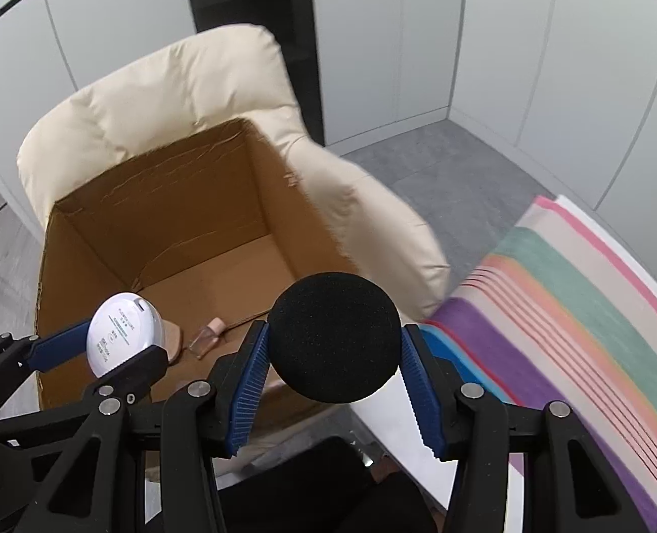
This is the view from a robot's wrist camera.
### Please tell me whether the small bottle at pixel (207,337) or the black foam ball at pixel (334,337) is farther from the camera.
A: the small bottle B: the black foam ball
A: the small bottle

### Based on this photo, what's the distance between the black foam ball at pixel (334,337) and pixel (158,162)?
A: 33.1 cm B: 59.7 cm C: 107.5 cm D: 18.4 cm
A: 33.1 cm

### Please compute the straight-line distance between pixel (463,286) and pixel (343,175).
A: 32.5 cm B: 22.7 cm C: 15.9 cm
B: 22.7 cm

### please estimate depth for pixel (494,265)
A: 20.0 cm B: 40.6 cm
B: 40.6 cm

### How far is pixel (423,98) from me, looking through this camera?
A: 236.1 cm B: 440.0 cm C: 820.0 cm D: 126.7 cm
D: 126.7 cm

### Is it pixel (158,162) or pixel (461,424) that's farther from the camera?
A: pixel (158,162) B: pixel (461,424)
A: pixel (158,162)

### Pixel (334,126) is further than pixel (343,175) by how much?
A: 73.3 cm B: 122.9 cm
A: 73.3 cm

### What's the length of the vector from the small bottle at pixel (207,337) to pixel (494,265)?
A: 19.8 cm B: 41.6 cm C: 87.6 cm
B: 41.6 cm

